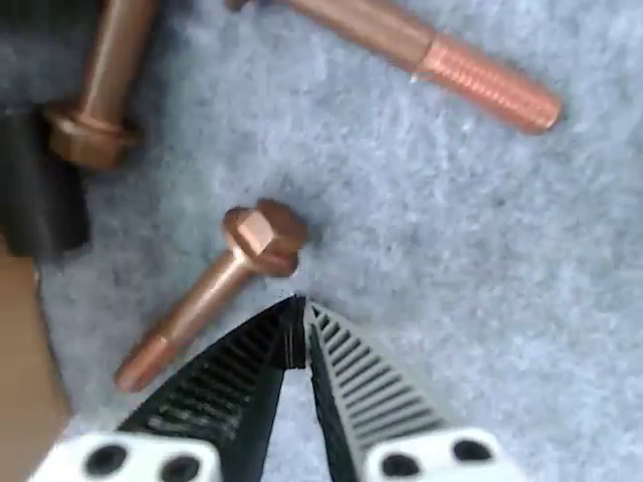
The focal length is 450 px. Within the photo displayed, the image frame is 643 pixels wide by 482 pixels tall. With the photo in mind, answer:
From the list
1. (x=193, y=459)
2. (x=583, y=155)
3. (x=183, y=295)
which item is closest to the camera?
(x=193, y=459)

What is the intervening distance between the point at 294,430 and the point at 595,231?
0.319 ft

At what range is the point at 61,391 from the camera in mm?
139

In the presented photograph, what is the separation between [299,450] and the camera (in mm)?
139

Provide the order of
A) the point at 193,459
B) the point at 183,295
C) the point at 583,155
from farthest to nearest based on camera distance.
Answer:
the point at 183,295 > the point at 583,155 > the point at 193,459

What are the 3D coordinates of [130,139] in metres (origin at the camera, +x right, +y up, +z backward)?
(-0.041, 0.022, -0.099)

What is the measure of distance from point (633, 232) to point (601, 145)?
2.2cm

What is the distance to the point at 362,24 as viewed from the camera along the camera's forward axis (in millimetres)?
86

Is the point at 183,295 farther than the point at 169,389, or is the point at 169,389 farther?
the point at 183,295

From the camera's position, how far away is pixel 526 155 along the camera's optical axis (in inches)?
3.91

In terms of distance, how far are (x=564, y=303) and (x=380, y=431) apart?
0.198 ft

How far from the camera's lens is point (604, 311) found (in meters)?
0.110

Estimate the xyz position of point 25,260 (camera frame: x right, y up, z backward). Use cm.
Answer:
(-7.8, -0.5, -12.1)

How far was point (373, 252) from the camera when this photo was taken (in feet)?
0.368

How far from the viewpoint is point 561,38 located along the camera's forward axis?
0.091 m

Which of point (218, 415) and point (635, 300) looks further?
point (635, 300)

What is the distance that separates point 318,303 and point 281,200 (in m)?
0.029

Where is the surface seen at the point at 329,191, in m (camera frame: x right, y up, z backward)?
(0.002, 0.012, -0.108)

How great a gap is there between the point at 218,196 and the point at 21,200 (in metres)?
0.043

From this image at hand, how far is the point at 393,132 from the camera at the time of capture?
0.101 metres

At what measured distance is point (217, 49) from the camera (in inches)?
3.92

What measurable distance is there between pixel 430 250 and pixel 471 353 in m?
0.031

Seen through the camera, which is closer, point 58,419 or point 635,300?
point 635,300
